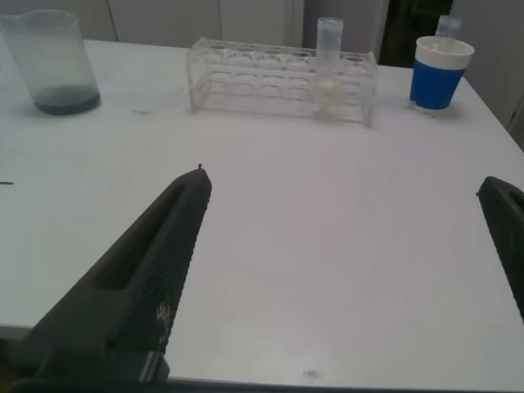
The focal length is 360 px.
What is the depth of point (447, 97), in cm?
50.2
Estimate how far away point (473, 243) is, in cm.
32.2
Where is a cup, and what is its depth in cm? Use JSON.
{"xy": [442, 54], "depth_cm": 45.4}
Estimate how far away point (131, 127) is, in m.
0.429
